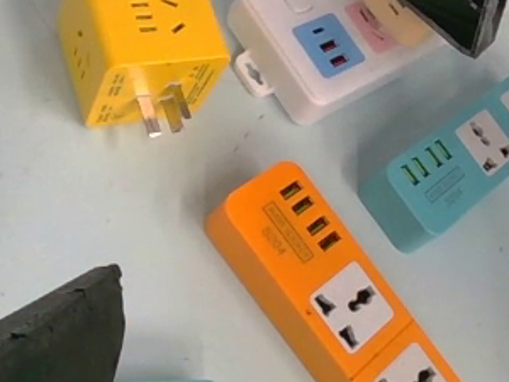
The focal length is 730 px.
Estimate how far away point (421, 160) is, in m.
0.41
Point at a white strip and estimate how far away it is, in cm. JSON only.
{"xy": [297, 41], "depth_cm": 39.6}
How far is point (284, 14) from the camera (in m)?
0.40
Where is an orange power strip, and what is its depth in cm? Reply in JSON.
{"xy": [340, 313], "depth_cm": 34.6}
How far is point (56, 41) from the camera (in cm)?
36.4
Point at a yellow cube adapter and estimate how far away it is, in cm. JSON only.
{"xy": [136, 41], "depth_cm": 31.6}
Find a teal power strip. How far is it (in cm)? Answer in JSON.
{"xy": [462, 155], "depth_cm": 42.1}
